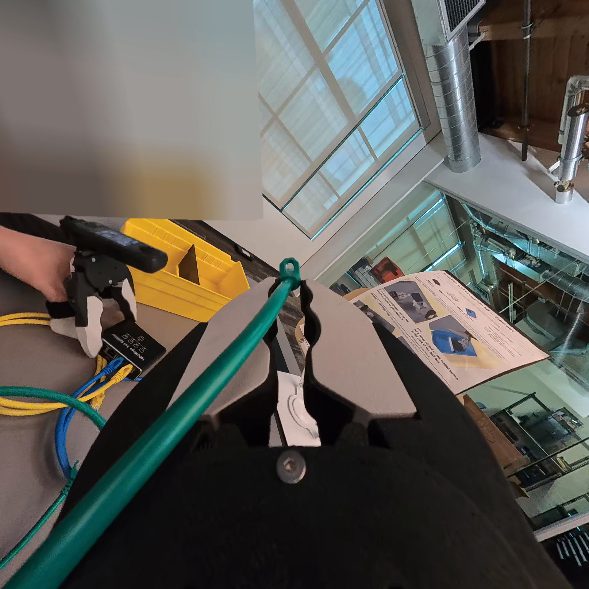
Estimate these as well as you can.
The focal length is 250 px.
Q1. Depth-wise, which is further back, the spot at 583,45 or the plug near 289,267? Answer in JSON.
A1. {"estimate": "spot at 583,45"}

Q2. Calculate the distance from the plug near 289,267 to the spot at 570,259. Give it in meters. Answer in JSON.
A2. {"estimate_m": 4.03}

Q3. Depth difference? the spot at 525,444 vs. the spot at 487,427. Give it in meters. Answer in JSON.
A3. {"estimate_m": 2.56}

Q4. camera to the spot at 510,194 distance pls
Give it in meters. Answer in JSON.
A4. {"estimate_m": 2.58}

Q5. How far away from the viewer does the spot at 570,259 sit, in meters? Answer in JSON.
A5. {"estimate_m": 2.73}

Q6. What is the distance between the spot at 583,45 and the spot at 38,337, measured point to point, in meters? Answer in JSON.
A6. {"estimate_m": 3.71}

